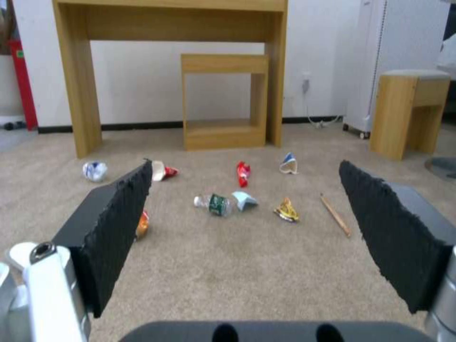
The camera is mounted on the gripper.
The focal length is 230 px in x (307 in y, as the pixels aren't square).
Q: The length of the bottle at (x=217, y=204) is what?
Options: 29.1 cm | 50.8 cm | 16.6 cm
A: 16.6 cm
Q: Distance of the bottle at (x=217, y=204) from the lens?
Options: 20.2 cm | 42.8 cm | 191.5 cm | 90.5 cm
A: 90.5 cm
